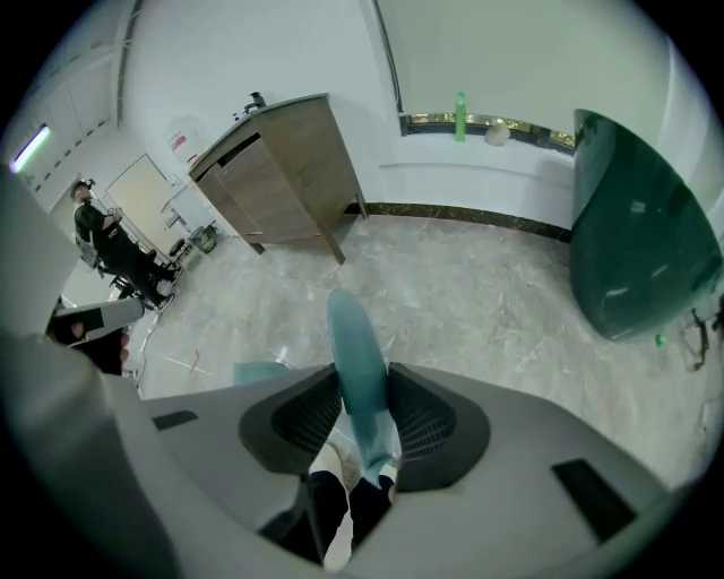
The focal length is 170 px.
Identify the one closer to the camera: the surface at (442, 354) or the surface at (353, 245). Answer in a sentence.
Pretty sure it's the surface at (442, 354).

What distance is the surface at (352, 166) from the camera at? Answer in a sentence.
I'd estimate 88.0 centimeters.

In this picture, how far from the camera is the surface at (363, 360)? Tell me briefly.
9.6 centimeters or so.

What's farther from the viewpoint: the surface at (240, 241) or the surface at (453, 347)? Answer in a sentence.
The more distant is the surface at (240, 241).

Find the real distance, not the image one, between the surface at (352, 166) and the surface at (240, 241). Answer in a sentence.
That's roughly 135.5 centimeters.

Tell me the distance from the viewpoint to the surface at (238, 238). Answer in a sentence.
Its depth is about 155.2 centimeters.

